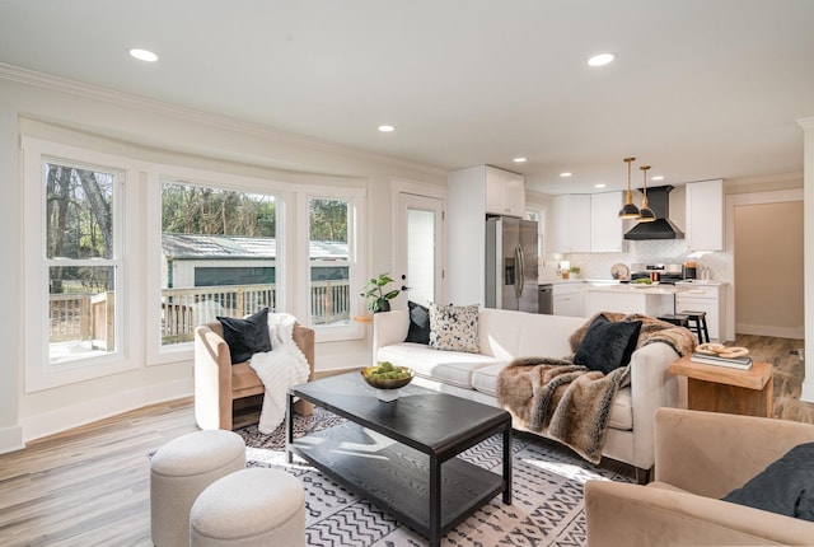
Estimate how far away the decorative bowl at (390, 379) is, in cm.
243.9
